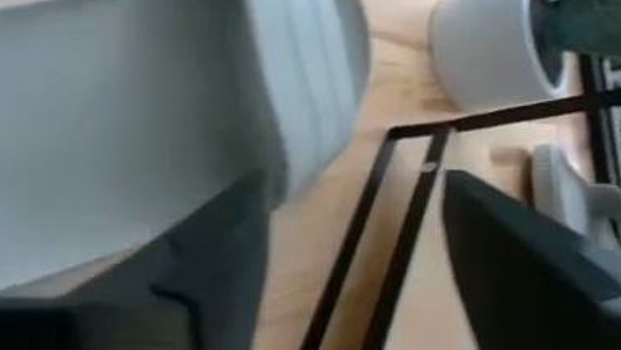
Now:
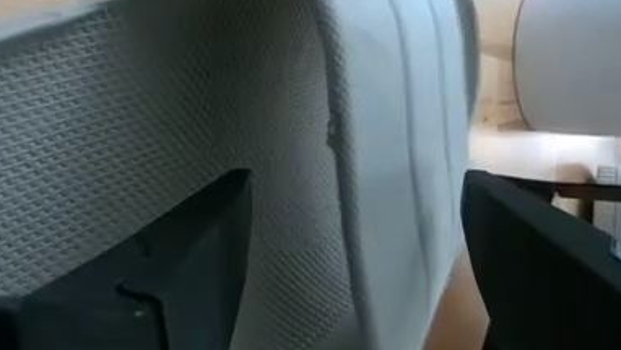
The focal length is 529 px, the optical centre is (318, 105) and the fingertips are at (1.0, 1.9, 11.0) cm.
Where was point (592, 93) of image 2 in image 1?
[487, 69]
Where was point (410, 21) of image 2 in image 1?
out of view
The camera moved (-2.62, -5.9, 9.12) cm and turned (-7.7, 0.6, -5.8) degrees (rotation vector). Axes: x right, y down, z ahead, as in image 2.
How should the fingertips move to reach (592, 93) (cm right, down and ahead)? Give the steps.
Match in image 1: (487, 69)
Lens distortion: small
With the camera's turn undone = (487, 69) rotated by (7.7, -0.6, 5.8) degrees = (490, 14)
Shift in x = 490 - 592 = -102 px
Pixels from centre = 490 - 318 = 172 px
Depth = (focal length * move right - pixels from centre * move ahead) / shift = (529 * (-2.62) - 172 * 9.12) / (-102) = (-1385.98 - 1568.64) / (-102) = -2954.62 / (-102) = 29.0 cm
Right of the camera ~ 15.2 cm
Down from the camera ~ -0.6 cm
Offset = (right, down, depth) - fingertips = (15.2, -0.6, 29.0) - (1.0, 1.9, 11.0) = (14.2, -2.5, 18.0) cm
Is that point where the fingertips would close? no
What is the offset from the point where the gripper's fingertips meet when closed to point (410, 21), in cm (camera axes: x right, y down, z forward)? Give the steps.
Match in image 1: out of view, so can't triangulate
Depth ~ 10.2 cm
Right of the camera = (x - centre x) * depth / focal length = (410 - 318) * 10.2 / 529 = 1.8 cm
Down from the camera = (y - centre y) * depth / focal length = (21 - 105) * 10.2 / 529 = -1.6 cm
Offset = (right, down, depth) - fingertips = (1.8, -1.6, 10.2) - (1.0, 1.9, 11.0) = (0.8, -3.5, -0.8) cm
Is that point where the fingertips would close? no
